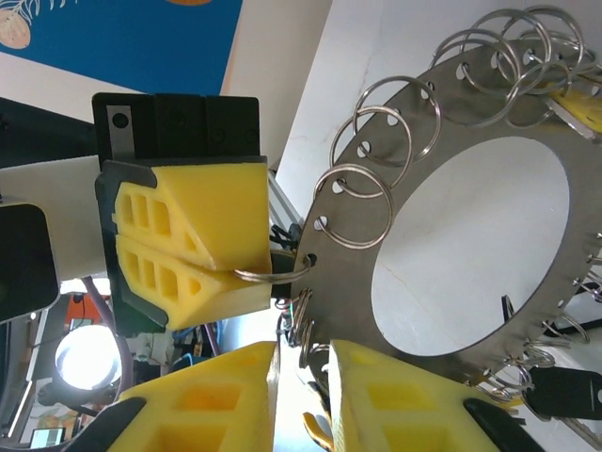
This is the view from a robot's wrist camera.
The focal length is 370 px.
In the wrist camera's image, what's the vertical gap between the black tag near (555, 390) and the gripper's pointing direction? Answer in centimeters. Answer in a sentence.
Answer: For the arm to point straight at the black tag near (555, 390), its up/down shift in the gripper's own frame is 8.1cm down.
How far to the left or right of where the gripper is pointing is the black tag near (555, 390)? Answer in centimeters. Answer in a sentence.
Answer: The side offset from the fingertips to the black tag near (555, 390) works out to 12.4cm to the right.
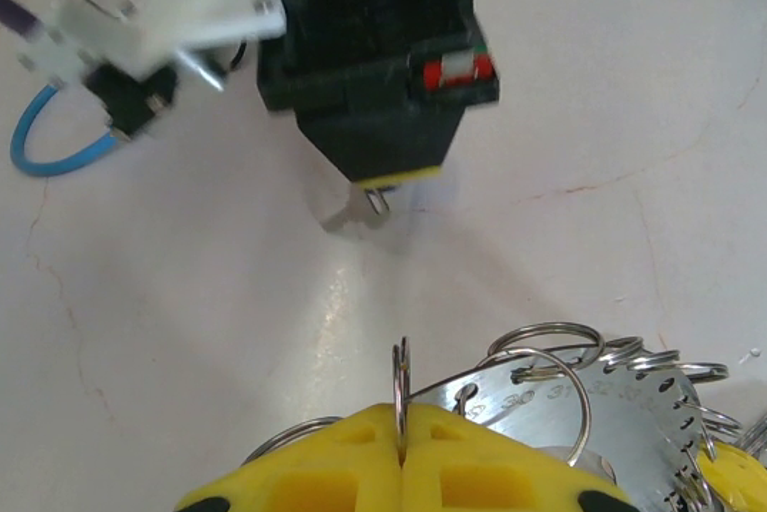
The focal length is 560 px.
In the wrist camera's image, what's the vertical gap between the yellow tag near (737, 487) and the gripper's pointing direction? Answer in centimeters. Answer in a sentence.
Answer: For the arm to point straight at the yellow tag near (737, 487), its up/down shift in the gripper's own frame is 6.9cm down.
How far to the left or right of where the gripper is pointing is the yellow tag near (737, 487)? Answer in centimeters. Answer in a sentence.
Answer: The side offset from the fingertips to the yellow tag near (737, 487) works out to 10.0cm to the right.
